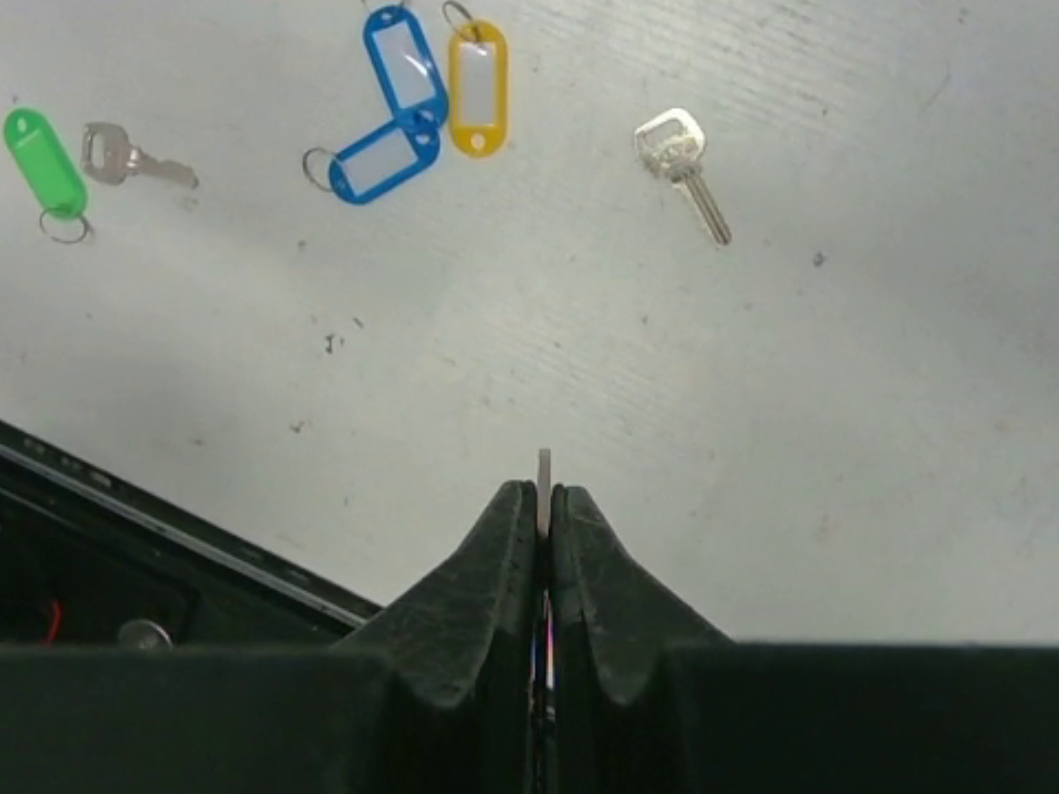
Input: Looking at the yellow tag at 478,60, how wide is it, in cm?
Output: approx. 2.2 cm
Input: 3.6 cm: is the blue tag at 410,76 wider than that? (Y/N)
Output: N
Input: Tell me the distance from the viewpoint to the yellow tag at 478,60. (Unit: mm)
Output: approx. 325 mm
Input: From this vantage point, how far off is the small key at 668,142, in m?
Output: approx. 0.321 m
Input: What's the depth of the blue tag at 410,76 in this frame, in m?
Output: approx. 0.331 m
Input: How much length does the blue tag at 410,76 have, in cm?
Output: approx. 4.4 cm
